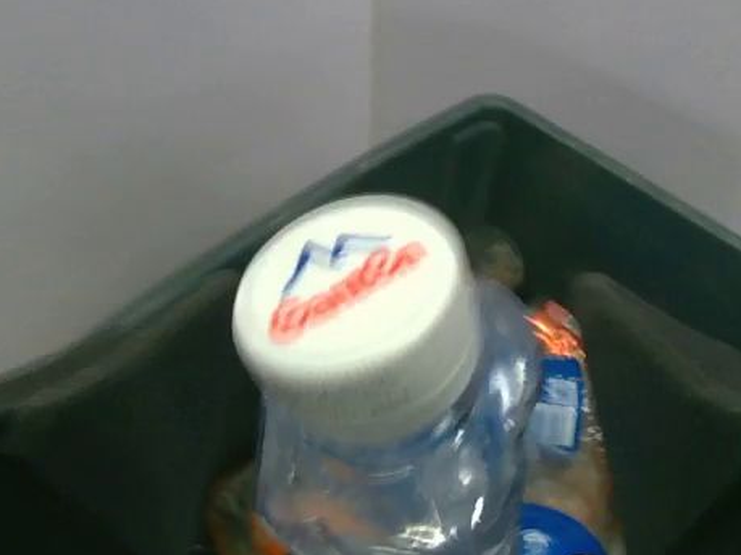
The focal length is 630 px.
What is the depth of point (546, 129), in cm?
39.9
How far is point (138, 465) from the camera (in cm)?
9.8
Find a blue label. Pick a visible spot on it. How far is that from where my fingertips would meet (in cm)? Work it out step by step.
Where the fingertips would meet: pixel (409, 288), depth ≈ 14.9 cm
Blue label: pixel (556, 421), depth ≈ 34.1 cm
Forward = object depth - fingertip depth = 34.1 - 14.9 = 19.2 cm
Right of the fingertips ≈ 7.1 cm
Down from the fingertips ≈ 9.7 cm
Straight-line distance = √(forward² + right² + down²) = √(19.2² + 7.1² + 9.7²) = 22.7 cm
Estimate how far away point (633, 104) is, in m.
0.46
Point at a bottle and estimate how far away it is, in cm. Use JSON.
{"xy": [573, 547], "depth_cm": 26.0}
